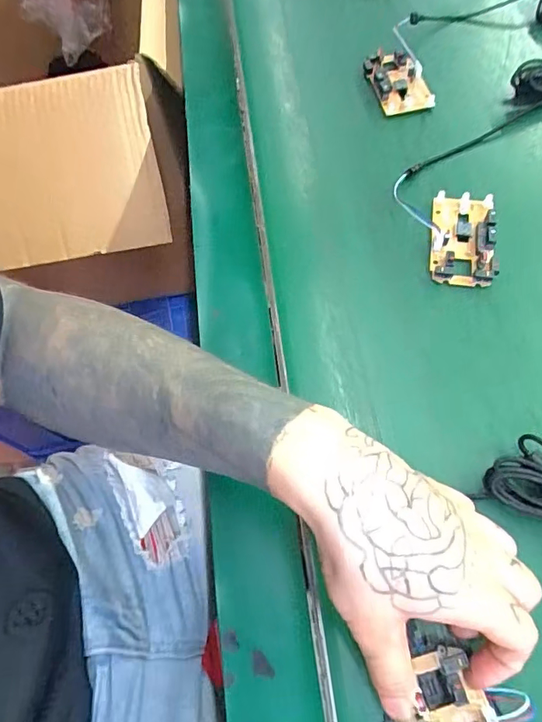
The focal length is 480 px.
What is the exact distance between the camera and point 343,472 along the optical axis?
202 millimetres

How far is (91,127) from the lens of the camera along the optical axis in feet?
1.599

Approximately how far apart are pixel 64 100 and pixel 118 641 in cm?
50.1

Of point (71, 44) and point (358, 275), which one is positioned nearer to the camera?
point (358, 275)

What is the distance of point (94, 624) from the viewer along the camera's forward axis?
1.135ft

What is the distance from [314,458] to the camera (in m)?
0.205

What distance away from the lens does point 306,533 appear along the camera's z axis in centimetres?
28.1

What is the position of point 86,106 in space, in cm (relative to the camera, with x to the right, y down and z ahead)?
(-18.7, -25.9, 49.1)

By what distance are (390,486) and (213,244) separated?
10.17 inches

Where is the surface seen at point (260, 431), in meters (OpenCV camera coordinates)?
(-0.005, 0.031, 0.216)

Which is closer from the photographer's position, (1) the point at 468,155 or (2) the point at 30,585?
(2) the point at 30,585

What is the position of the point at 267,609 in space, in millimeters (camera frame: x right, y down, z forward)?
(-2, 137, 267)

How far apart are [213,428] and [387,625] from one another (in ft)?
0.368

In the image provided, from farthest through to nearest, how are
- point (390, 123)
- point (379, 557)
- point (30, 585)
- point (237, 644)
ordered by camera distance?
point (390, 123), point (30, 585), point (237, 644), point (379, 557)

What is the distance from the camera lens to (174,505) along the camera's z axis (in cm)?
45.5

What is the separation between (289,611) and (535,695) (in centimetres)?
13.1

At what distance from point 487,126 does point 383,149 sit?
9.7cm

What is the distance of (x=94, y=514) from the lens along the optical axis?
43.0 centimetres

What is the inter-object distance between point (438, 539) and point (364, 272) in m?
0.220

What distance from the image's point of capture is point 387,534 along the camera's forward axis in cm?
19.6

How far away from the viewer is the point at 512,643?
21.6cm

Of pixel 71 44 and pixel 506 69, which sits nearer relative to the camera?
pixel 506 69

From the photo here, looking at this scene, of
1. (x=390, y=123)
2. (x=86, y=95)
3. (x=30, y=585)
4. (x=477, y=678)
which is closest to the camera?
(x=477, y=678)
